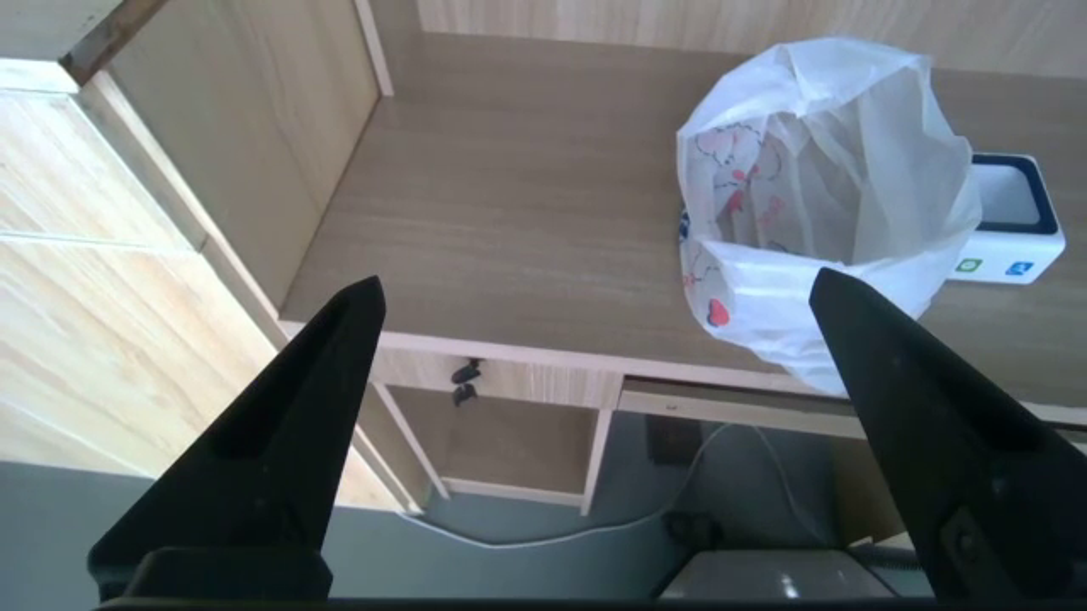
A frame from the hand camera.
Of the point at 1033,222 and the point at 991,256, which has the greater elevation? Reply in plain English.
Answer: The point at 1033,222 is higher.
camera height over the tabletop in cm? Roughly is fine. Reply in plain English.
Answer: It's 43 cm up.
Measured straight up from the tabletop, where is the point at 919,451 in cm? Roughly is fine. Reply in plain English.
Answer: Its height is 34 cm.
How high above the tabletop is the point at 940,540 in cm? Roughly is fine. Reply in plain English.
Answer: It's 34 cm up.
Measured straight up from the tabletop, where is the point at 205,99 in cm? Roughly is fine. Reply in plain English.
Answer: It's 18 cm up.
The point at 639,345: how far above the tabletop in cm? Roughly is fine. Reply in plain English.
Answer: It's 0 cm up.
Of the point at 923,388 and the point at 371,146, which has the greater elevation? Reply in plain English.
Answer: The point at 923,388 is higher.
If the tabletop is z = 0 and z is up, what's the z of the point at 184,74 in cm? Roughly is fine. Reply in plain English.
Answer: Its height is 21 cm.
